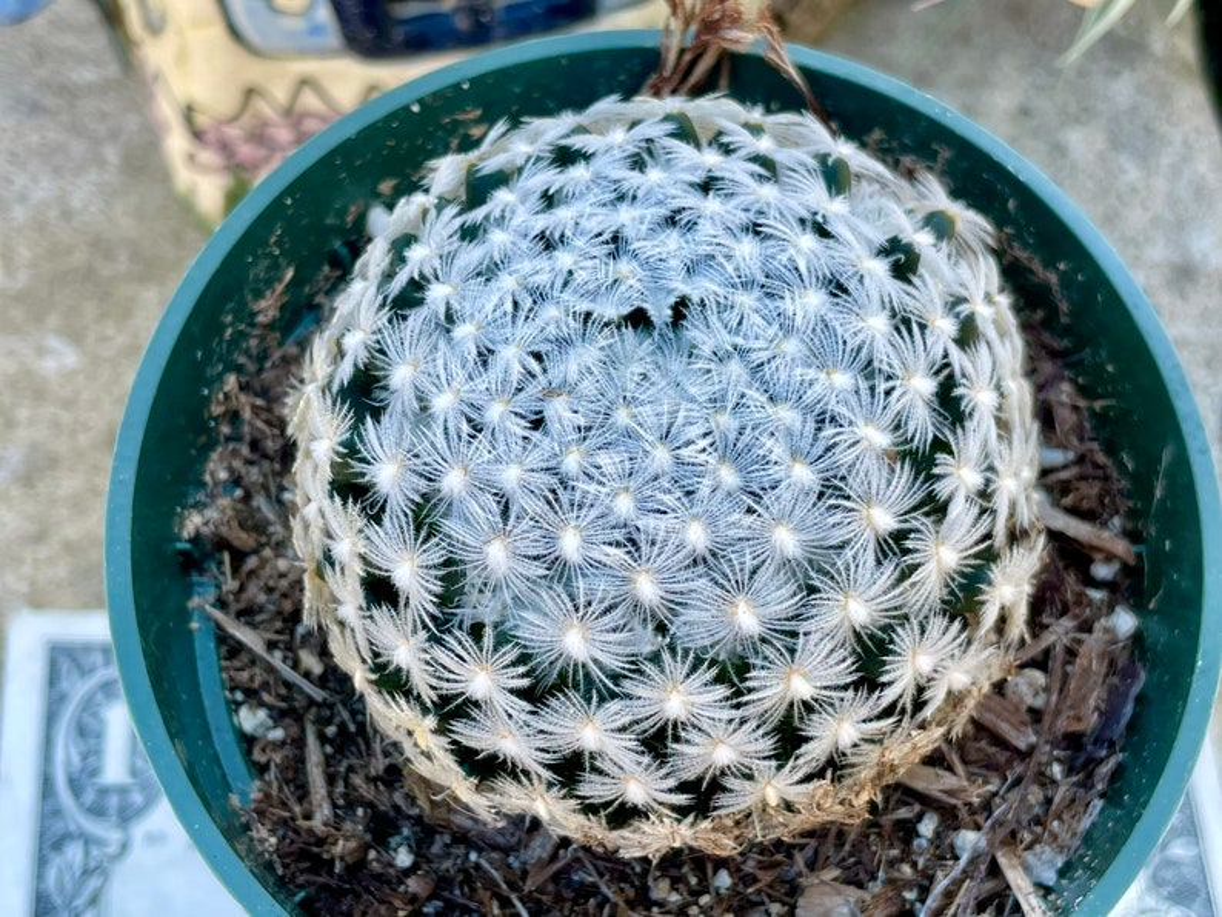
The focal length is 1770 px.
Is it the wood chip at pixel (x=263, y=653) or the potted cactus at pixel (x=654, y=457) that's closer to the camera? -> potted cactus
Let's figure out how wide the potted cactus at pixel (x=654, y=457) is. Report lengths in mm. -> 103
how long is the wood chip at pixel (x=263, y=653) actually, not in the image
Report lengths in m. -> 0.017
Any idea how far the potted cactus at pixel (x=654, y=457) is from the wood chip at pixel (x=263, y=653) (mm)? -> 63
